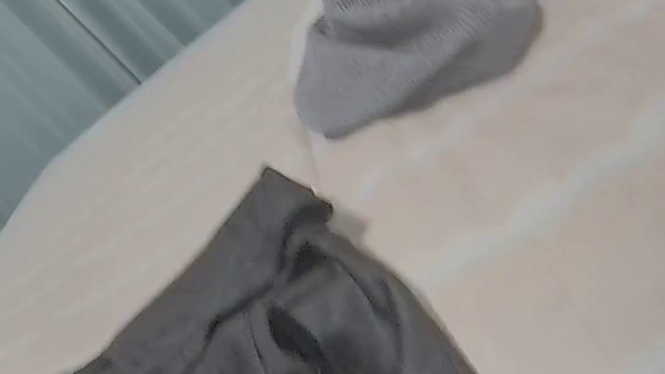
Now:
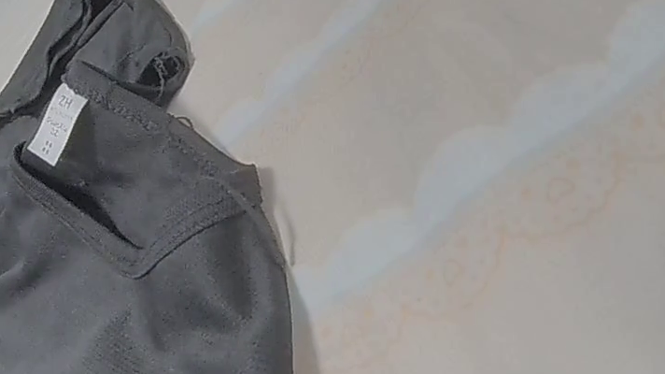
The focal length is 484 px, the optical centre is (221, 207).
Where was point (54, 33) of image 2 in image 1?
[221, 290]
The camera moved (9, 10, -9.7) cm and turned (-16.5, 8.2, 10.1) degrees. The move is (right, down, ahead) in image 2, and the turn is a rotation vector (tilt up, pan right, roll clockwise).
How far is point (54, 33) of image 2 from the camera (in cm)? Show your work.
Match in image 1: (221, 290)
Lens distortion: too large to triangulate
Depth ≈ 33.3 cm
